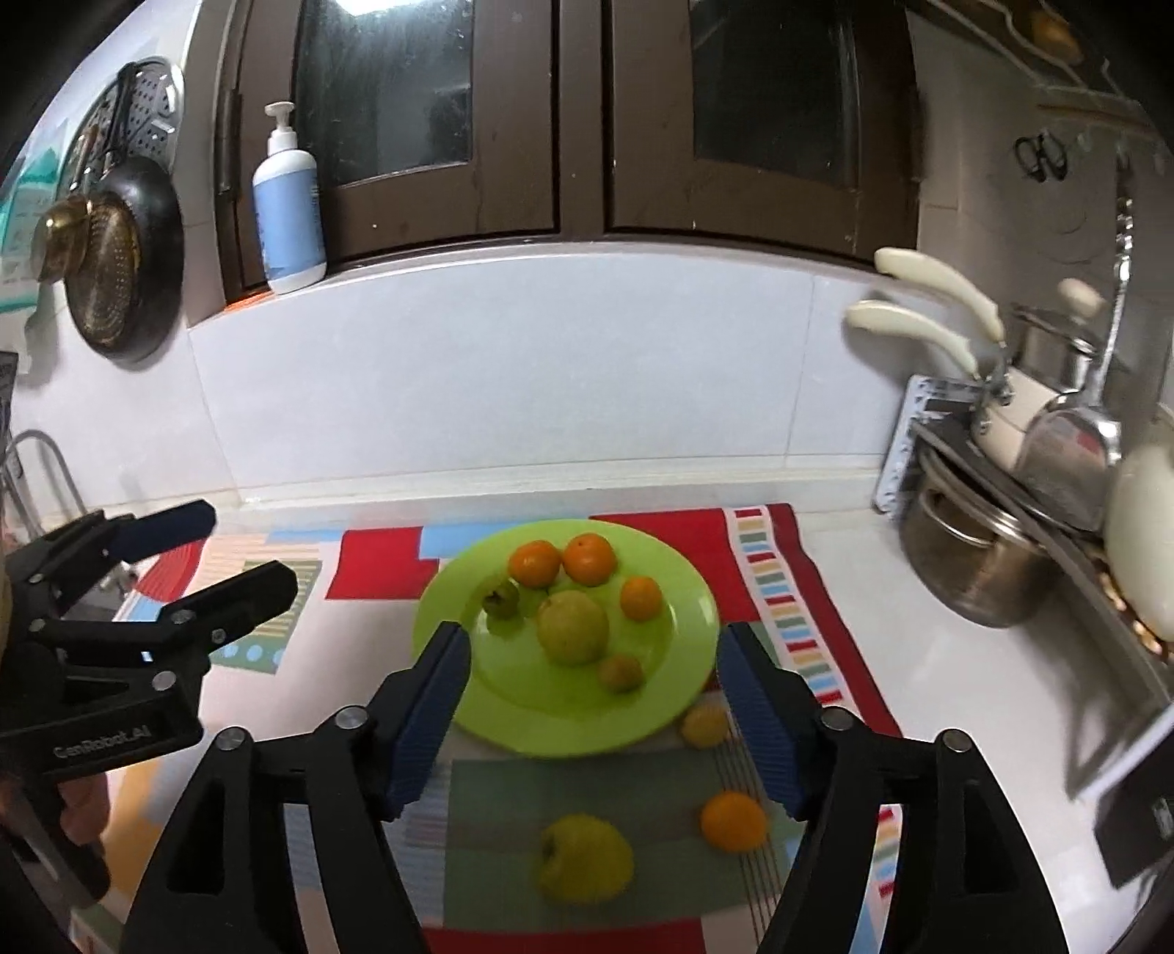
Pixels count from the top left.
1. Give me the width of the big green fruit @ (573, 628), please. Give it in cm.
4.8 centimetres
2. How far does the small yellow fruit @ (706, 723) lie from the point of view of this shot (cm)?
Maybe 23.9 centimetres.
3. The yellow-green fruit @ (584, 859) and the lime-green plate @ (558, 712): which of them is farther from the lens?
The lime-green plate.
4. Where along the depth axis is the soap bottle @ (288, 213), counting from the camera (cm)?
25.5 centimetres or so.
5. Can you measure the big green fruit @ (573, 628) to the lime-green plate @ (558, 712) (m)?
Looks like 0.055 metres.
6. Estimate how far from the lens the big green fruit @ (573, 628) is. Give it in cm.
Estimated at 27.6 centimetres.
